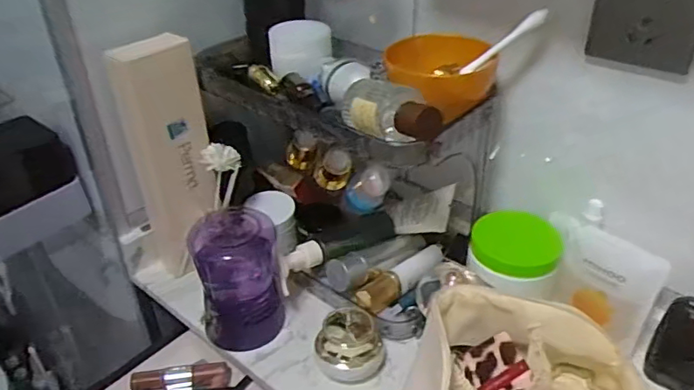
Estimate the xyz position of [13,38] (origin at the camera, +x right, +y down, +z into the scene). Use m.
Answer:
(-0.591, -0.278, 1.003)

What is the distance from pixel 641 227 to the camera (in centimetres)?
55.2

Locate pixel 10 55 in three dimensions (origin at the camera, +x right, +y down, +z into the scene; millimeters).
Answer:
(-577, -239, 970)

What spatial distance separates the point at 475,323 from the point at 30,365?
1168 mm

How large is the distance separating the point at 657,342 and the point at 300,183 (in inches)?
16.71

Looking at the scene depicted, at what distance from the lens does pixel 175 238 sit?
27.10 inches

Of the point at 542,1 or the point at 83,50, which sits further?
the point at 83,50

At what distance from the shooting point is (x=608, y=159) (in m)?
0.544

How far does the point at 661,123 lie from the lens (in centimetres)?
50.2

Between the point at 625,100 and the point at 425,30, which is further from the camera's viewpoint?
the point at 425,30

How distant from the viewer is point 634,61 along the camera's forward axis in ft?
1.611

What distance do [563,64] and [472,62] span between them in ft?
0.273

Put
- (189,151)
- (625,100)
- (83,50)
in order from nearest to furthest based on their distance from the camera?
(625,100) < (83,50) < (189,151)

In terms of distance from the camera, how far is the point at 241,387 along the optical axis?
0.606 meters

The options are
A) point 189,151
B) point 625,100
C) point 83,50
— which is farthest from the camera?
point 189,151

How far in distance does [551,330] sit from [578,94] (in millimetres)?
220

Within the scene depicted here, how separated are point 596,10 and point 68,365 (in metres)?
1.492

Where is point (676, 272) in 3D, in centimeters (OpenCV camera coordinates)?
(31.9, 7.5, 54.8)

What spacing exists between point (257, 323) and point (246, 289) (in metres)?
0.037

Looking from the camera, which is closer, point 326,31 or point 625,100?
point 625,100

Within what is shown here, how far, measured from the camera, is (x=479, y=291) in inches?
21.00

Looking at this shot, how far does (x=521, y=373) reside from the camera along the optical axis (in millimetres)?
529

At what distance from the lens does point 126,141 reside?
25.10 inches
